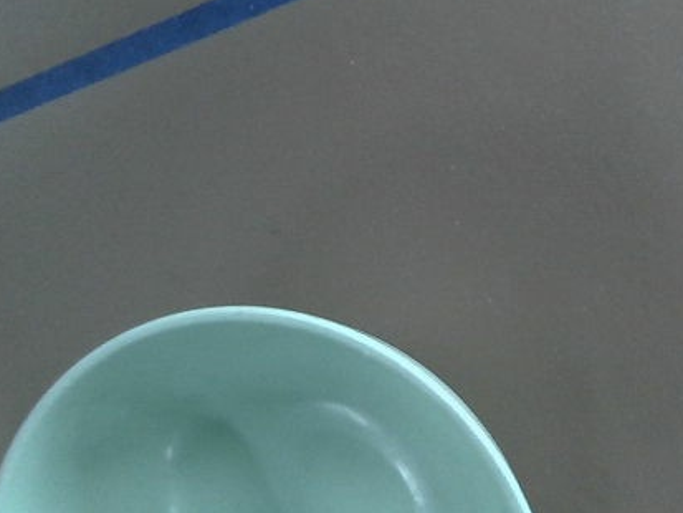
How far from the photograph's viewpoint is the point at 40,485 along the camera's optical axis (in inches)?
7.88

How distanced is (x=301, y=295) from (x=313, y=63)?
68 millimetres

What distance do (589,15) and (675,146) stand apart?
1.67 inches

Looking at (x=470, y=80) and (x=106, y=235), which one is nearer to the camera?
(x=470, y=80)

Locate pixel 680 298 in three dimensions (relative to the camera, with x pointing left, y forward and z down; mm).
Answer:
(-90, 196, 11)

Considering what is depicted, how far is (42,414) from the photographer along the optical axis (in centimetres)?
19.1

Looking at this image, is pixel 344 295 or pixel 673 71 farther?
pixel 344 295

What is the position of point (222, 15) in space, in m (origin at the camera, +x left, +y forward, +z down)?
(0.036, 0.232, -0.073)

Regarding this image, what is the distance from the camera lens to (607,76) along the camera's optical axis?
19.9 cm

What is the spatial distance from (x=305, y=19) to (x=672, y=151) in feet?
0.364

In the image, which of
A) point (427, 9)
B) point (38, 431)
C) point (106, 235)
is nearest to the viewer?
point (38, 431)

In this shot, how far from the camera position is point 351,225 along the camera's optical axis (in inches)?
8.76

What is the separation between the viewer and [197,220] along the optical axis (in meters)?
0.237

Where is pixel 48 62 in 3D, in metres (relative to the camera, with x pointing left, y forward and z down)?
(0.093, 0.250, -0.062)

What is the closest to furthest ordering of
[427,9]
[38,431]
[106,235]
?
[38,431] < [427,9] < [106,235]

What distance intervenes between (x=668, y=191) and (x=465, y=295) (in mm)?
62

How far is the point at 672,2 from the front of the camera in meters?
0.193

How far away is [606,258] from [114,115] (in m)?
0.154

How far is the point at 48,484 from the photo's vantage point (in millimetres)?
201

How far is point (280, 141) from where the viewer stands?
0.228 m

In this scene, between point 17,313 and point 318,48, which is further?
point 17,313

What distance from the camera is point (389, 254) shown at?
21.9 cm
